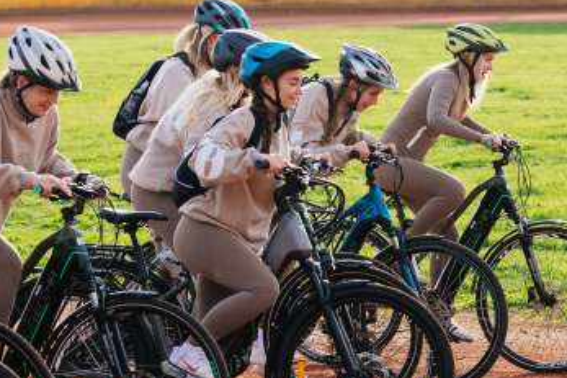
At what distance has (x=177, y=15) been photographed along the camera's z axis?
40914 millimetres

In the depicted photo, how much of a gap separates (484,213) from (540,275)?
1.63 feet

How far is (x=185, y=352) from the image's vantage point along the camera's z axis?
6740 mm

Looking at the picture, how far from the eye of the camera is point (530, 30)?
111 feet

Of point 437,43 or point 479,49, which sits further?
point 437,43

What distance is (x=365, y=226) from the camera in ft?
27.9

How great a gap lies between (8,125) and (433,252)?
7.74 ft

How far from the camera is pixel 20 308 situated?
766 cm

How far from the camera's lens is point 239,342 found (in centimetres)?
738

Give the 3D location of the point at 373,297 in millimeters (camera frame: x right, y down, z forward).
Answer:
(394, 472, 6957)

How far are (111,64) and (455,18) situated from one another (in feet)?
42.4

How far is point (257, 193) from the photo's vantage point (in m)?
7.33

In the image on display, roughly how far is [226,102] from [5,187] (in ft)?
3.93

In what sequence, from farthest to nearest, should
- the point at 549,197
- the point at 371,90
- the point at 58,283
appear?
the point at 549,197 → the point at 371,90 → the point at 58,283

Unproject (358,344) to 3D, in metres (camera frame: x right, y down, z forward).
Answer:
(0.34, 0.70, 7.13)

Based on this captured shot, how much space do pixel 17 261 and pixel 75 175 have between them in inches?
18.8

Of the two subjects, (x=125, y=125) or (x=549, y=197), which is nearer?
(x=125, y=125)

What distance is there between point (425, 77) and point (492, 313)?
1619 mm

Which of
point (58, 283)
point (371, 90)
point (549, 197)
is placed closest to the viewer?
point (58, 283)

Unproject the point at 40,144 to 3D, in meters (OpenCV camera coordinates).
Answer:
(-1.12, -0.20, 7.37)

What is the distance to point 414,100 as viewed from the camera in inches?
373

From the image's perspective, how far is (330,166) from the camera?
750 cm

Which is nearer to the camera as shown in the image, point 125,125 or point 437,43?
point 125,125
